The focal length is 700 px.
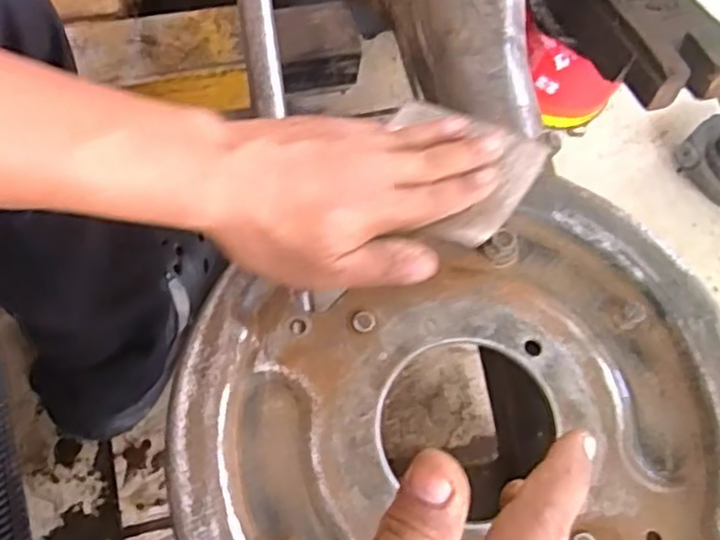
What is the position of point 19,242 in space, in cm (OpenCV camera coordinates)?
(-22.0, -1.8, 45.4)

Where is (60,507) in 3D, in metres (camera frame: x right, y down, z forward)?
(-0.281, 0.223, 0.660)

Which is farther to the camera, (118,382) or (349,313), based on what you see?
(118,382)

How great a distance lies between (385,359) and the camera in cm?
37.8

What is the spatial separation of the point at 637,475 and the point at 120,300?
1.302 feet

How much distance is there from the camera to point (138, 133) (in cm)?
29.5

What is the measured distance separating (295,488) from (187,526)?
2.18 inches

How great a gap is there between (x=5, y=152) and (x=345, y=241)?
152 mm

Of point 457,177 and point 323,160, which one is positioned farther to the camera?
point 457,177

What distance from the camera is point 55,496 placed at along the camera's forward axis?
664mm

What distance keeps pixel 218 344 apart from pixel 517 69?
10.91 inches

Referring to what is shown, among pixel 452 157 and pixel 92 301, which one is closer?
pixel 452 157

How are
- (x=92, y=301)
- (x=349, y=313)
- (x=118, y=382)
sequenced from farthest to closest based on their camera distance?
(x=118, y=382)
(x=92, y=301)
(x=349, y=313)

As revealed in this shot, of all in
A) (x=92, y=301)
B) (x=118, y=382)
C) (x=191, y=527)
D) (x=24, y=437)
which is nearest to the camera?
(x=191, y=527)

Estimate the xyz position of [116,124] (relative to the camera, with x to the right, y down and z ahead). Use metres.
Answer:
(-0.101, -0.060, 0.292)

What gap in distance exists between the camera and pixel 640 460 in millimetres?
365

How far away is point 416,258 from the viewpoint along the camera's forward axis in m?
0.36

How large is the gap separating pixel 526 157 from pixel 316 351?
163 mm

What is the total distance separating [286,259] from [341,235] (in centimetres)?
2.9

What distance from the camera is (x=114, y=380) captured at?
0.61m

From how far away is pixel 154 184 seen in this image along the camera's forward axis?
11.98 inches

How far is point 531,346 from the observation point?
38.3cm

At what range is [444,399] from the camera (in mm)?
737
